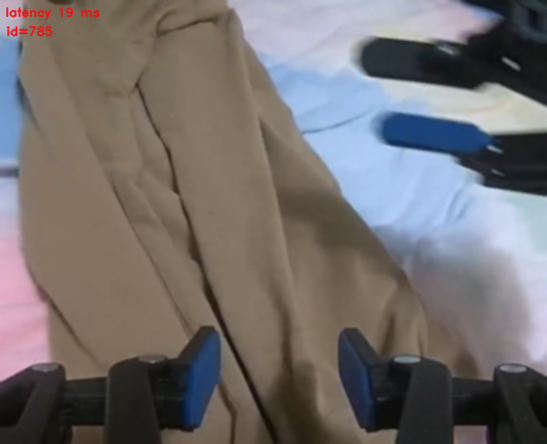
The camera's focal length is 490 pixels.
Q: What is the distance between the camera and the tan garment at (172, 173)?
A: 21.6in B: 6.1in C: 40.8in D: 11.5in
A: D
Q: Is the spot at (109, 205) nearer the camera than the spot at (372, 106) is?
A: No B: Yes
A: B
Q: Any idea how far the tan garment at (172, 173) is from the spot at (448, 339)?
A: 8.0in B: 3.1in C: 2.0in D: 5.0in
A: A
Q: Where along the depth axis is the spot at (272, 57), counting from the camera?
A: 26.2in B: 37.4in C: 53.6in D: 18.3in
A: D
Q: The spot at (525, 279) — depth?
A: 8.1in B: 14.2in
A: B
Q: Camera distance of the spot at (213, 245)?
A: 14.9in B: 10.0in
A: B
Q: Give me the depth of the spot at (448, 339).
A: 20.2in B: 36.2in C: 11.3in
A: C
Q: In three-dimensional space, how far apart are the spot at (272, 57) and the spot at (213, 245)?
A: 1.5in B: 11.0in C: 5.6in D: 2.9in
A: B
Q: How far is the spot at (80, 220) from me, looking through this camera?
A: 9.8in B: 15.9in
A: A
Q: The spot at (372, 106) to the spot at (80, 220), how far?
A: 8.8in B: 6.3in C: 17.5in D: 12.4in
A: D
